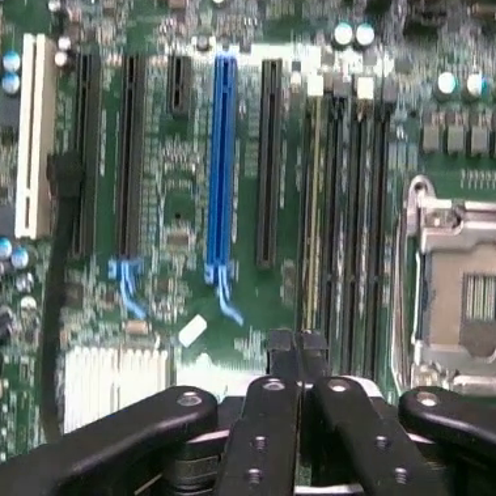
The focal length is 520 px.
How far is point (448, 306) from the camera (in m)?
0.226
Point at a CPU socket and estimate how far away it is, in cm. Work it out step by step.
Pixel: (492, 267)
Edges: (484, 396), (486, 204)
Size in the image = √((486 − 484)² + (396 − 204)²) = 192 px
Actual size ≈ 8.5 cm
Depth = focal length × actual size ÷ size in the image = 520 × 8.5 ÷ 192 = 23.0 cm
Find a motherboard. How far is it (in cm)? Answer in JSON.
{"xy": [317, 149], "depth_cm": 22.8}
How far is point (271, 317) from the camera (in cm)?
23.1
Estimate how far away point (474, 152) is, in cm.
22.5
